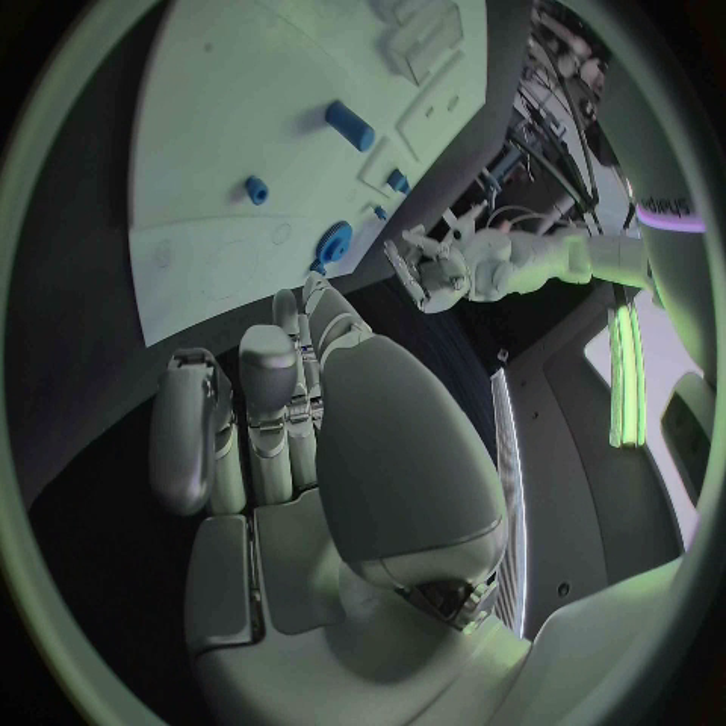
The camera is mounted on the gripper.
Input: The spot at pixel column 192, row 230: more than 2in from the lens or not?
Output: yes
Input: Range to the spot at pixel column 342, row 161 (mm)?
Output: 165mm
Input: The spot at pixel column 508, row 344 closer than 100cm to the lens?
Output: no
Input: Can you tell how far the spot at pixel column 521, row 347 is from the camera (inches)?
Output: 97.4in
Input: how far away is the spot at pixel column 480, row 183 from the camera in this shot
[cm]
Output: 116.8cm
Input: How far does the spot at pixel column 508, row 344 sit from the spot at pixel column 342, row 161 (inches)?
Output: 129.3in
